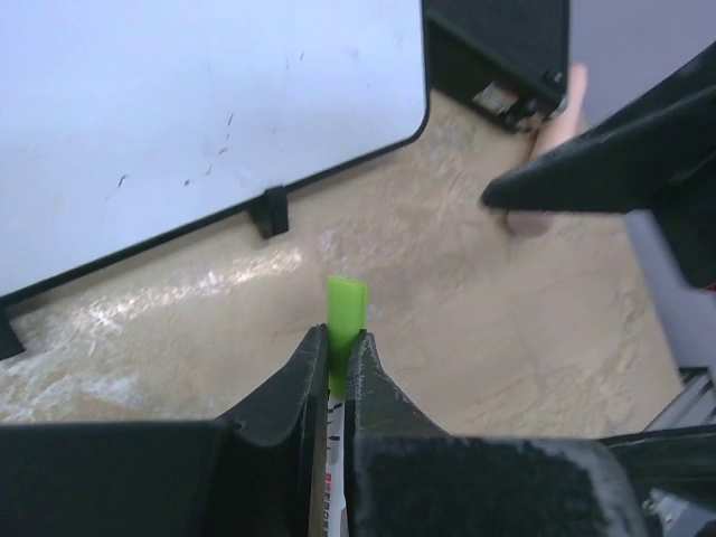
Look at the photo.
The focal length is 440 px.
Prompt: Tell me how far into the scene the surface at <440, 77> sits, measured from the camera. Measure in millimeters. Roughly is fine.
Response: The depth is 377 mm.

Prompt: I want the one farther from the camera, the surface at <328, 269> or the surface at <622, 123>.
Response: I think the surface at <328, 269>.

Prompt: The surface at <621, 226> — depth? Measure in millimeters. Roughly is fine.
Response: About 505 mm from the camera.

Prompt: Can you tell if the surface at <96, 360> is more than 510 mm away from the camera?
Response: Nope

Prompt: How much further from the lens than the surface at <64, 43> is the surface at <530, 43>? Measure in millimeters. Roughly is fine.
Response: Depth difference is 201 mm.

Prompt: how far the surface at <621, 226> from the surface at <96, 360>
Measure in millimeters. Roughly is fine.
Response: Roughly 531 mm in a straight line.

Prompt: How long would a straight line from the surface at <440, 77> to the surface at <64, 43> be? Measure in millimeters. Roughly is fine.
Response: I'd say 284 mm.

Prompt: What's the spatial distance between the surface at <328, 269> and the surface at <622, 123>? Measure in millimeters. Roughly is fine.
Response: The distance is about 207 mm.

